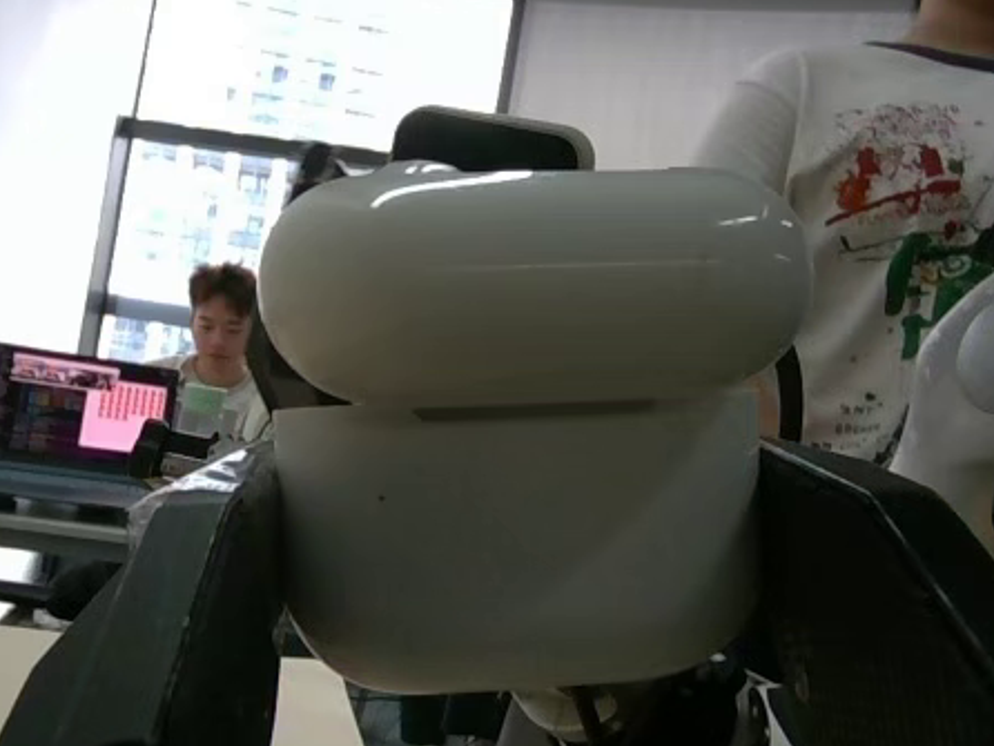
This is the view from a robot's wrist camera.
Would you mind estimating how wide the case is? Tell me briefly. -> Maybe 5.1 cm.
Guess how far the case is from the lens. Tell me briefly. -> Looks like 8.9 cm.
